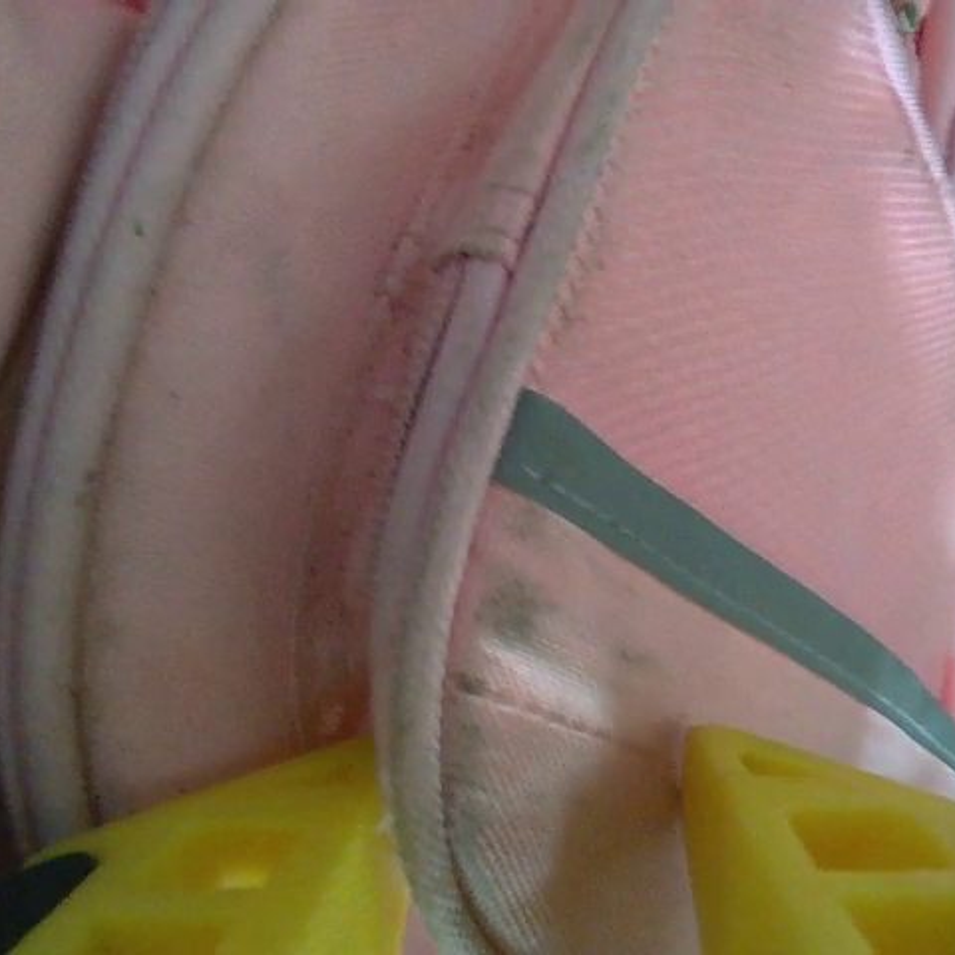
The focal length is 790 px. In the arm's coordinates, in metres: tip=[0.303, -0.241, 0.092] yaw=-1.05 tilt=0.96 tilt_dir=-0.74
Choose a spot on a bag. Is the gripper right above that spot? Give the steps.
Bag: pixel (530, 386)
Going straight down, the gripper lands at: (547, 767)
Offset right in the picture ≈ -0.013 m
Offset up in the picture ≈ 0.046 m
Picture right, in the arm's axes = (cos(yaw), sin(yaw)) = (cos(-1.05), sin(-1.05)) = (0.498, -0.867)
Picture up, in the arm's axes = (-sin(yaw), cos(yaw)) = (0.867, 0.498)
Move = offset right * picture right + offset up * picture up = -0.013 * (0.498, -0.867) + 0.046 * (0.867, 0.498) = (0.033, 0.034) m
New position = tip + move = (0.303, -0.241) + (0.033, 0.034) = (0.336, -0.207) m
Distance to move = sqrt(0.033^2 + 0.034^2) = 0.047 m
Lined up (within 0.02 m)? 0.047 >= 0.02, so no
